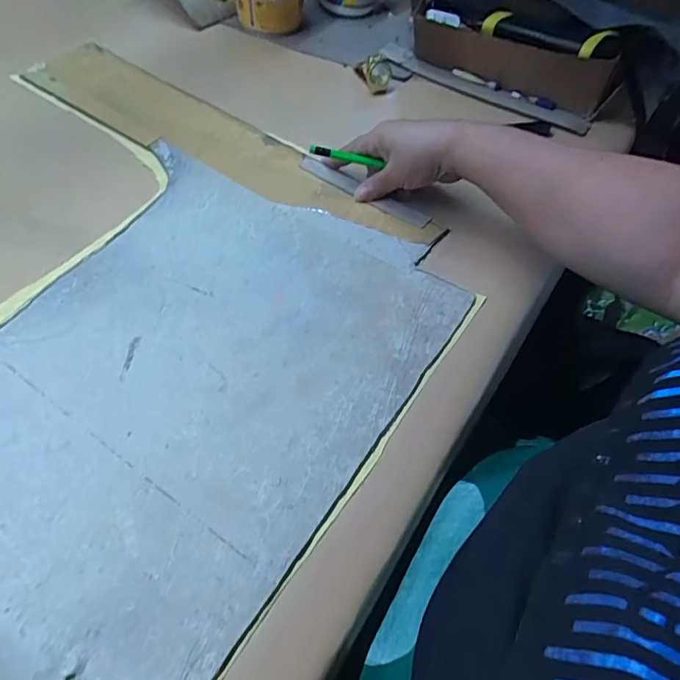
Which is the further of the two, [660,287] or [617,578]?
[660,287]

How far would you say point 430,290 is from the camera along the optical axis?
1.317ft

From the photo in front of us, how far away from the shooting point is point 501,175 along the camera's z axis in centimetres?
37.5

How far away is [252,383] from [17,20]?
0.59 metres

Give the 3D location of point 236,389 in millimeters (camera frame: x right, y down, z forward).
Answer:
(-71, 34, 348)

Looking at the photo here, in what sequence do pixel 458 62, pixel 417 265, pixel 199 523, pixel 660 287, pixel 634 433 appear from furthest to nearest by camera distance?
pixel 458 62
pixel 417 265
pixel 660 287
pixel 199 523
pixel 634 433

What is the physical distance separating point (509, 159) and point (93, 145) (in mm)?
373

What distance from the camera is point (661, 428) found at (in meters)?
0.19

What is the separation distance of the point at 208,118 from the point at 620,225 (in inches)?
15.09

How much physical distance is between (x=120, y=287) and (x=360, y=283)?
18.5 cm

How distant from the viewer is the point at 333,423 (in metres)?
0.34

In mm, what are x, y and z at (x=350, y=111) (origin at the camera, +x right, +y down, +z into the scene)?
(13, -268, 597)

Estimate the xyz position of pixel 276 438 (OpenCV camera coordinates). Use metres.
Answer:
(-0.041, 0.064, 0.329)

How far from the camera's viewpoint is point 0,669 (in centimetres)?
25.3

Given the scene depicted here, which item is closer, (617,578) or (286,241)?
(617,578)

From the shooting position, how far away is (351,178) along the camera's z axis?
0.47 m

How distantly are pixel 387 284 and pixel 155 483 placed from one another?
222 millimetres

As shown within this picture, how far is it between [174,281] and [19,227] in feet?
0.48

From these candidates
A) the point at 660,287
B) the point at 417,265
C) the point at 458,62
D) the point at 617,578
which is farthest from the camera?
the point at 458,62

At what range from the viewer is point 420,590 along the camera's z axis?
0.918 feet

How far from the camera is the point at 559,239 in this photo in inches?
14.51

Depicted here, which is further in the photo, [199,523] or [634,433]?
[199,523]

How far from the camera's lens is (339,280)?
40.7cm
